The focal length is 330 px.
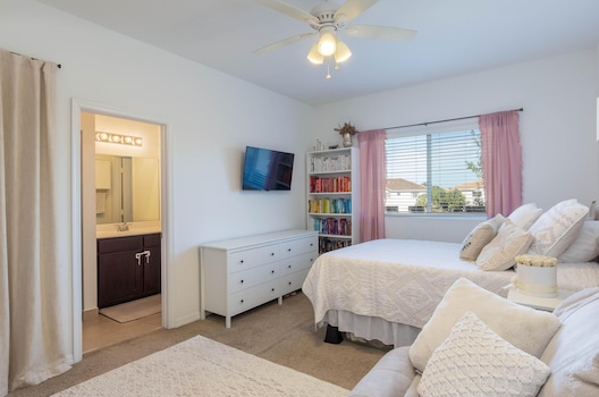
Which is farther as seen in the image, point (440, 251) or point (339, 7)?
point (440, 251)

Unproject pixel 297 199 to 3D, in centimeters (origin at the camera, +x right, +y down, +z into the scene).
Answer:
(-2, 1, 502)

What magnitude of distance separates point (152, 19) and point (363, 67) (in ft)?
7.01

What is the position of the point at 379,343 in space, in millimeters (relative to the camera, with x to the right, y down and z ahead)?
(684, 1237, 2801)

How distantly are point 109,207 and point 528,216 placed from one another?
480 centimetres

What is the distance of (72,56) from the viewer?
2.58 metres

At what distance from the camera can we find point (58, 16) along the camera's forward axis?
2.51m

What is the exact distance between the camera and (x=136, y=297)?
13.7 ft

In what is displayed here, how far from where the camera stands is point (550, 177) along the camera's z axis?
3533mm

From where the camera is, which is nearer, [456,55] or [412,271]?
[412,271]

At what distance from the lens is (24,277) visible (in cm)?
227

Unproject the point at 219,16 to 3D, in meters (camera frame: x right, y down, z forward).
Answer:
(-0.63, -1.44, 2.63)

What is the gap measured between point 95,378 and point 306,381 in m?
1.48

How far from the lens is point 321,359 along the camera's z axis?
2.59m

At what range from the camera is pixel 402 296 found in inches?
98.3

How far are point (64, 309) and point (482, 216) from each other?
14.0 feet

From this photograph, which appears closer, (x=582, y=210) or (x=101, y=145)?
(x=582, y=210)

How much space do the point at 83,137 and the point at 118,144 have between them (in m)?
1.09

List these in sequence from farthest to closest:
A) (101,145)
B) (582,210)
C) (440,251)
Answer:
1. (101,145)
2. (440,251)
3. (582,210)

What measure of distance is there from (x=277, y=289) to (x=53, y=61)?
118 inches

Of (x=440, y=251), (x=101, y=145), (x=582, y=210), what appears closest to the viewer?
(x=582, y=210)

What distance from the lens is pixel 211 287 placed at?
3.44 m

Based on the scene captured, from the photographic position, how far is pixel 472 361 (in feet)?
3.46
